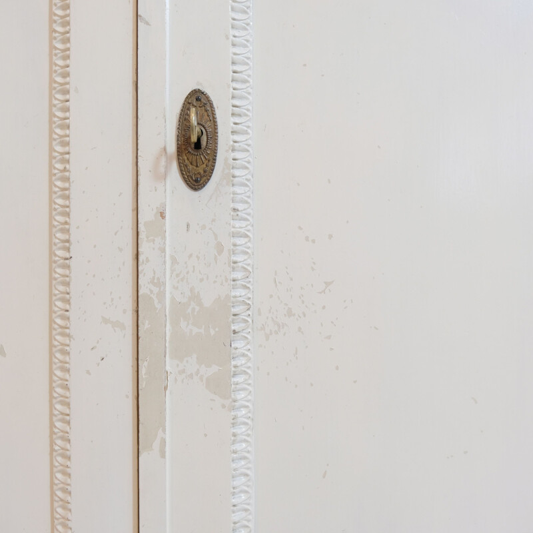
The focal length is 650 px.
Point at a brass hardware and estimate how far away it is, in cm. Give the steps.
Position in the image: (197, 139)
Opposite edges: (196, 190), (197, 88)
Size in the image = sqrt((197 - 196)^2 + (190 - 88)^2) = 102 px
True size: about 8.5 cm
Depth = focal length * true size / size in the image = 650 * 8.5 / 102 = 54.2 cm
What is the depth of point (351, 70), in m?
0.547
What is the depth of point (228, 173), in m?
0.552
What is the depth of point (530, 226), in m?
0.542
